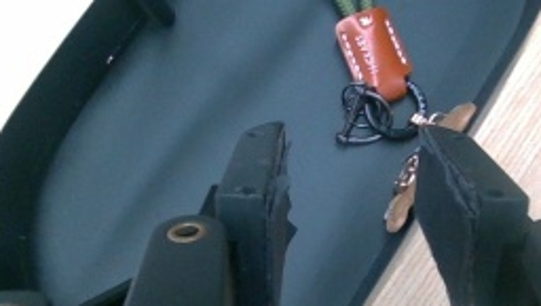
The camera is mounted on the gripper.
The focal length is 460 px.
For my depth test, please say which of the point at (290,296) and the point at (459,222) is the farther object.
the point at (290,296)
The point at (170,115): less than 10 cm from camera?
no
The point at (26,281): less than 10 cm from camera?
no
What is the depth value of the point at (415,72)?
about 20.1 cm
